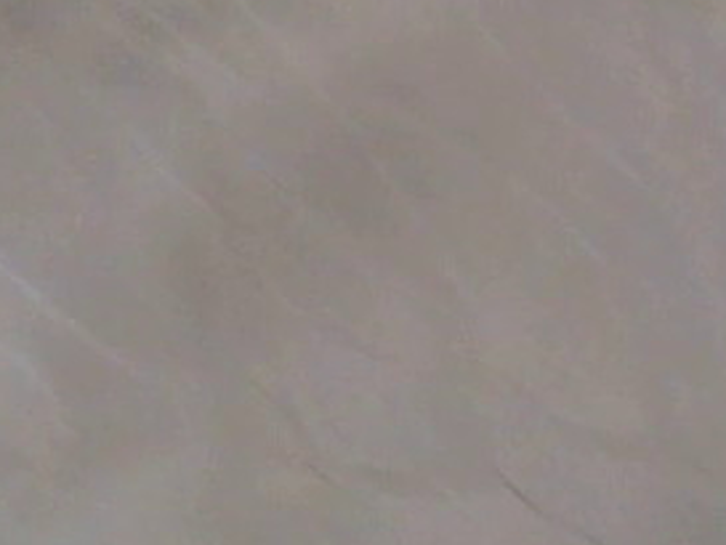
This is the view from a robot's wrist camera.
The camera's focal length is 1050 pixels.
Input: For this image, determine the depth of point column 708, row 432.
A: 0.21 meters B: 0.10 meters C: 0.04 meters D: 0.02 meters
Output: A
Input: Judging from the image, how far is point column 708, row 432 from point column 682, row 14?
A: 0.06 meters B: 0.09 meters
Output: B
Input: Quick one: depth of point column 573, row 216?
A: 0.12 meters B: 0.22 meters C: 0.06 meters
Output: B
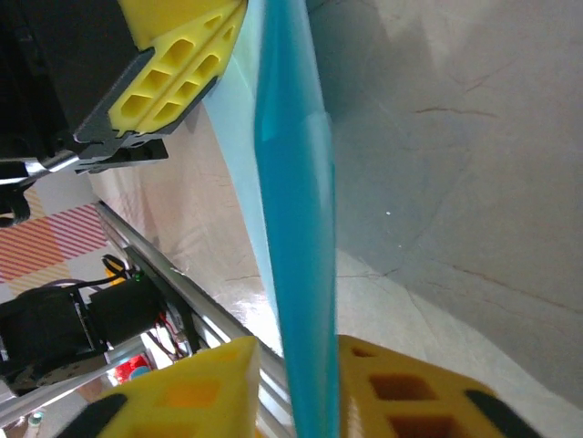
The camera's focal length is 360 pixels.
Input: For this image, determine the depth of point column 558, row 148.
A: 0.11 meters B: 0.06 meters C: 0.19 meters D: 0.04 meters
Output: B
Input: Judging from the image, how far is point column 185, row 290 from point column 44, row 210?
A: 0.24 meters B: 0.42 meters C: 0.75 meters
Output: B
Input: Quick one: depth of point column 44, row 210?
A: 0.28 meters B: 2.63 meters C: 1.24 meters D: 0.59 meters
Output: D
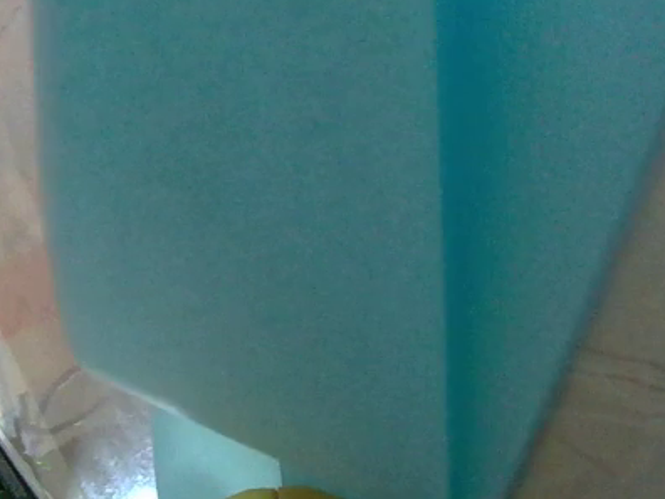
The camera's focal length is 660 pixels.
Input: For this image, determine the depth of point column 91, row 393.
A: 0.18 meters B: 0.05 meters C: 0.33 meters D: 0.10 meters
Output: A
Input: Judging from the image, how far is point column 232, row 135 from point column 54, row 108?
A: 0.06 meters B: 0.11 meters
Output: A
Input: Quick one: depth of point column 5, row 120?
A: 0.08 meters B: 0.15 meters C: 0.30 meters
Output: B
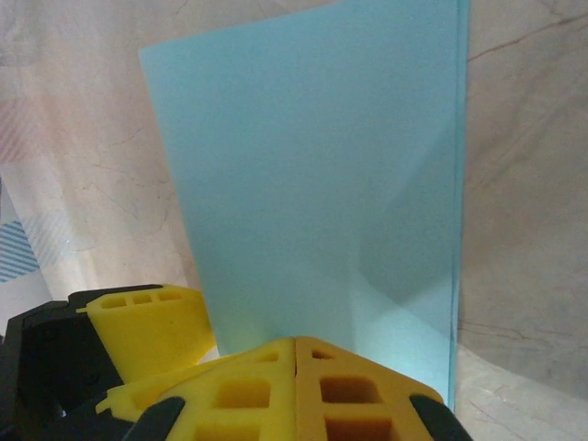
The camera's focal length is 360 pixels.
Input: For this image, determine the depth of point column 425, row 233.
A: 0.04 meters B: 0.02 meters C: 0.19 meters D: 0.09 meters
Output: D
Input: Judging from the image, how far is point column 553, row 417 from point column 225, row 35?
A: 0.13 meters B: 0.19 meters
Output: A
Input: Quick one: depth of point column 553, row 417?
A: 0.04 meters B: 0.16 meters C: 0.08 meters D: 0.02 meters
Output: C
